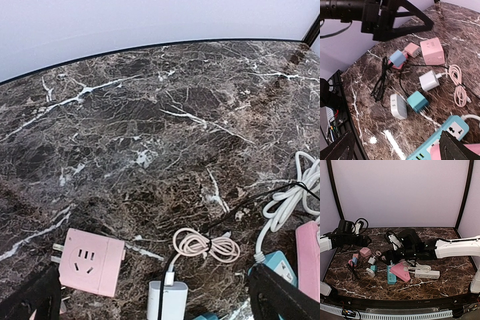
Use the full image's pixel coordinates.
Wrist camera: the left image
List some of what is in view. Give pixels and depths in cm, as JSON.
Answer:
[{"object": "marble table", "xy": [146, 107], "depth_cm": 36.9}]

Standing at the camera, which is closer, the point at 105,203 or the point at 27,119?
the point at 105,203

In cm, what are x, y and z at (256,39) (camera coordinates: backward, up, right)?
(-55.0, 34.0, 27.5)

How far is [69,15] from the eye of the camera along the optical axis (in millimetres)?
335

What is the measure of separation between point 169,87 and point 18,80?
11.44 inches

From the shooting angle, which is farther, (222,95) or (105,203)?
(222,95)

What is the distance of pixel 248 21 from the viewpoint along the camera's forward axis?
510 millimetres

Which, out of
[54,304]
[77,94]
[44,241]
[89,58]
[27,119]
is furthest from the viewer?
[89,58]

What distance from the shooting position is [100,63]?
407 millimetres

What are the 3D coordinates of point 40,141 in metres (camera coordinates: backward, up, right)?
(-0.314, 0.028, -0.180)

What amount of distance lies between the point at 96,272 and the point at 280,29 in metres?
0.781

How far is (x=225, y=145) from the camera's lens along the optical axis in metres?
0.358

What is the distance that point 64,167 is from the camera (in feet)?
0.990

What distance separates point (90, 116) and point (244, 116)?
10.53 inches

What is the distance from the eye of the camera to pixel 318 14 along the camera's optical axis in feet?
1.830

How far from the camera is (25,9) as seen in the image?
28.2 cm

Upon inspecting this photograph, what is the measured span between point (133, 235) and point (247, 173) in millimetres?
195

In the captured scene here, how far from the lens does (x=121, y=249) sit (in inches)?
8.25
